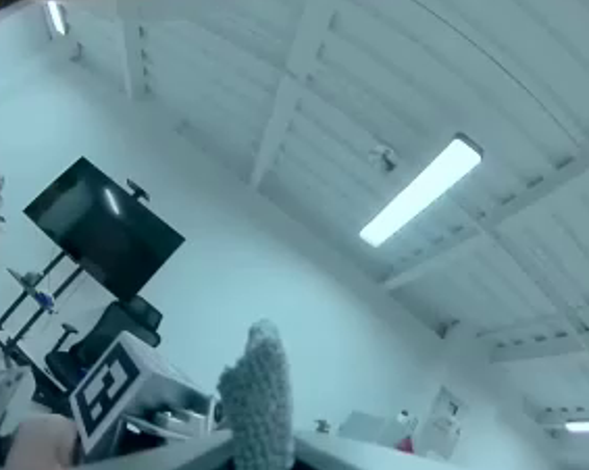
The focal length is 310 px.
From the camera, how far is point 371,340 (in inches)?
117.25

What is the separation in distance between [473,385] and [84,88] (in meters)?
5.530

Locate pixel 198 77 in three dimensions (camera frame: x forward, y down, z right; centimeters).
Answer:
(273.5, -149.4, -87.1)

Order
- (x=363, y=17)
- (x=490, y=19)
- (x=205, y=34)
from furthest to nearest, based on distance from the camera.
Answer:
(x=205, y=34) → (x=363, y=17) → (x=490, y=19)

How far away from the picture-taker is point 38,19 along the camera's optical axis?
2.710 metres

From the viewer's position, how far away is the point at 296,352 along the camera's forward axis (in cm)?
269.7

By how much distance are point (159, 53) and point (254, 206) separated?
1.825 metres

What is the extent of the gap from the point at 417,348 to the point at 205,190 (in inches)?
108.29

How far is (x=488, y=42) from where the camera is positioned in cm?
149.5

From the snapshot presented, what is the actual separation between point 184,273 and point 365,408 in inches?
83.18

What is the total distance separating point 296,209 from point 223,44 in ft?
5.549

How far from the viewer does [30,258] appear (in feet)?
7.183

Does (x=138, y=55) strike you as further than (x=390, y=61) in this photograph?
Yes

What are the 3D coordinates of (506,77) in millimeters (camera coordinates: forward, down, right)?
(1552, -913, 1212)

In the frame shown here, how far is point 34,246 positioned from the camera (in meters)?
2.243

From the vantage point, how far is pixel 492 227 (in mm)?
2055

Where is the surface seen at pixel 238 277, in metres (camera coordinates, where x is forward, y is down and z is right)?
(2.810, 0.389, -0.514)

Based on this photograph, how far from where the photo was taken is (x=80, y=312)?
2172mm

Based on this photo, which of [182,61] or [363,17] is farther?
[182,61]

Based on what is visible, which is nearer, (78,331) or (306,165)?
(78,331)

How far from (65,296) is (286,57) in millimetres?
2596

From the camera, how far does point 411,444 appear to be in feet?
7.032

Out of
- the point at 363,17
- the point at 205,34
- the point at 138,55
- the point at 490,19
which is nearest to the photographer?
the point at 490,19
